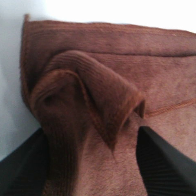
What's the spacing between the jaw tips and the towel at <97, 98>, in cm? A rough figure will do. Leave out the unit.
3
